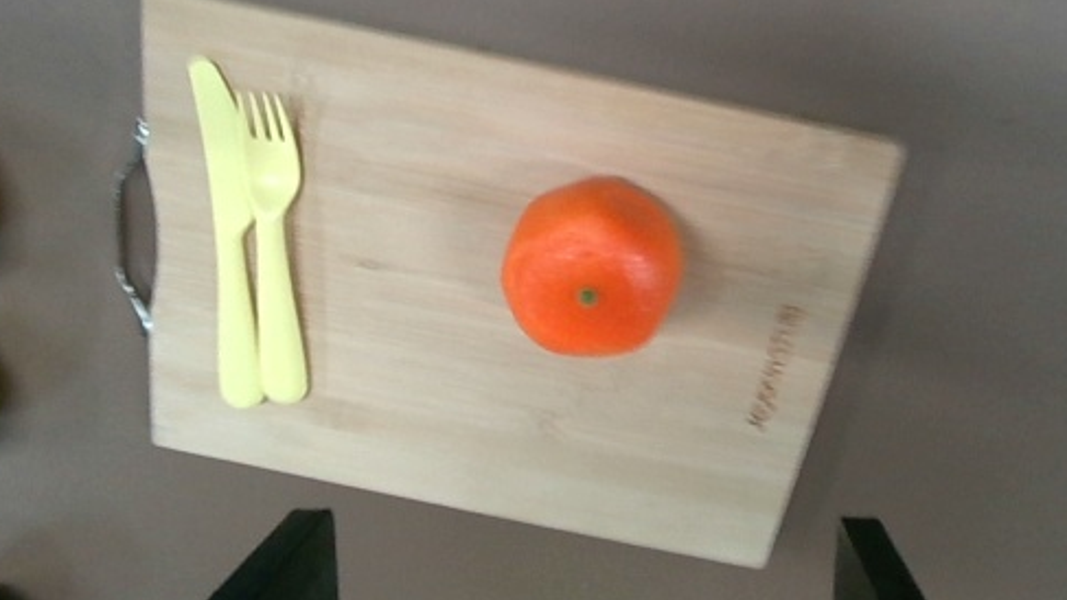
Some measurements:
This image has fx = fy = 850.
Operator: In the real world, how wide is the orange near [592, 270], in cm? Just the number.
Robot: 7.3
